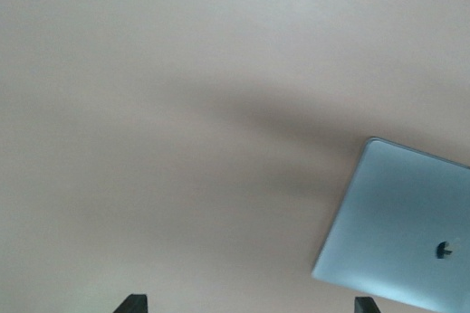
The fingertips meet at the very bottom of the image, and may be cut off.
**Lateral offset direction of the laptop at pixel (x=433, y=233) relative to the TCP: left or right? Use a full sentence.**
In this image, the laptop at pixel (x=433, y=233) sits on the gripper's right.

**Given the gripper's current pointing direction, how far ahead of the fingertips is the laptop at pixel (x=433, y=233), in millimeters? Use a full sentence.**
Looking down the gripper's axis, the fingertips are behind the laptop at pixel (x=433, y=233) by 283 mm.

